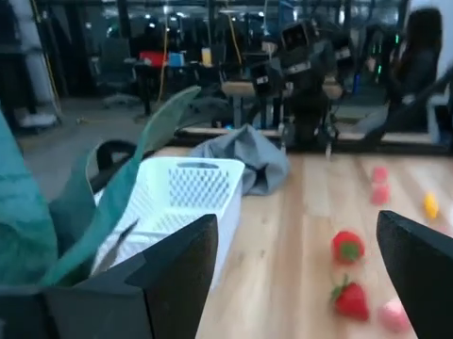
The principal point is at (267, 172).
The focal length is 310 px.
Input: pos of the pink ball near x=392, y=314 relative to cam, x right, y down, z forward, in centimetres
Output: (11.8, 13.6, 28.9)
